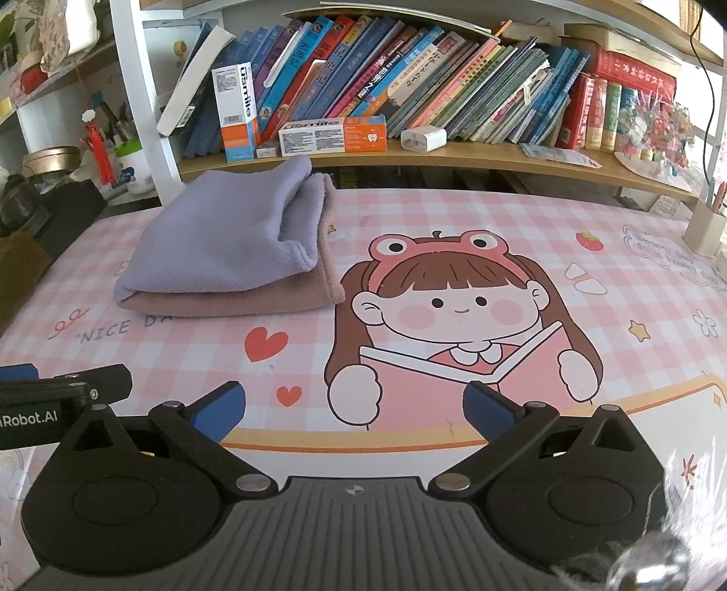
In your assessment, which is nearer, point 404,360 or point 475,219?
point 404,360

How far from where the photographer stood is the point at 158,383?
224mm

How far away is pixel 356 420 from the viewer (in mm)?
197

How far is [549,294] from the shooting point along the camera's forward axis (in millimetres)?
264

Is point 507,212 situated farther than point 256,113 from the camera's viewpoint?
No

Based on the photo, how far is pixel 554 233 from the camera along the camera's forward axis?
1.094 feet

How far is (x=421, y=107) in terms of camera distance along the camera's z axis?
42.6 cm

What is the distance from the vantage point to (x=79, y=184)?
456 mm

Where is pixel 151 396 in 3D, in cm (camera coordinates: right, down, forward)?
(-14.8, 6.9, 21.5)

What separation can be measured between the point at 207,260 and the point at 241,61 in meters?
0.356

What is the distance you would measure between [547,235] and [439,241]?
0.131 m

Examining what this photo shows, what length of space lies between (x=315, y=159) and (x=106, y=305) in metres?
0.318

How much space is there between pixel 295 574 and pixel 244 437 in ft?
0.566

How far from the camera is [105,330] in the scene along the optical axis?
0.884 ft

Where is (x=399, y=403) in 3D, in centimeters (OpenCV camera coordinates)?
(3.0, 6.2, 20.4)

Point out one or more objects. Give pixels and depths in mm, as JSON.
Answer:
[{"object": "bookshelf", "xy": [409, 155], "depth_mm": 413}]

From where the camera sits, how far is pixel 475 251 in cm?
31.3

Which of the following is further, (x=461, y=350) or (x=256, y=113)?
(x=256, y=113)
